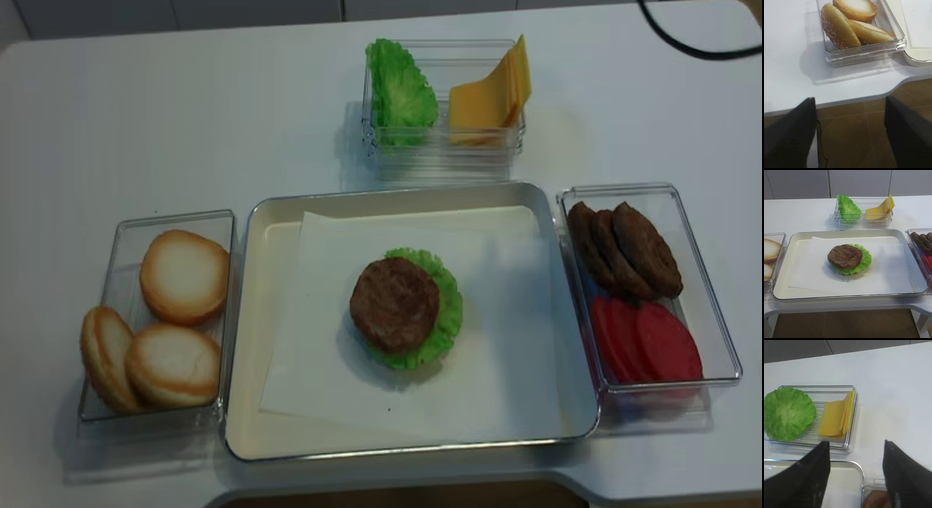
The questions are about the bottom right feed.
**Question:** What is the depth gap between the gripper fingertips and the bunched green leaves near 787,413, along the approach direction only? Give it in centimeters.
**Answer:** 27.1 cm

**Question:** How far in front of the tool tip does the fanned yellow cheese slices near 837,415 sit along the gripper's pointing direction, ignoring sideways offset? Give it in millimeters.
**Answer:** 250 mm

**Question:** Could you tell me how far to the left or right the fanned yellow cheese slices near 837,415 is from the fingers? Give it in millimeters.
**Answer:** 42 mm to the left

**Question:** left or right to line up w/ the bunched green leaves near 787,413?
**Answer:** left

